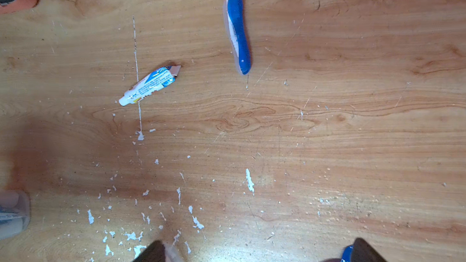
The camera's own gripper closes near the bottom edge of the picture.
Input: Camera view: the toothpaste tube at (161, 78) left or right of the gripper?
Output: left
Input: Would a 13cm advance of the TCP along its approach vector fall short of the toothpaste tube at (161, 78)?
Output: Yes
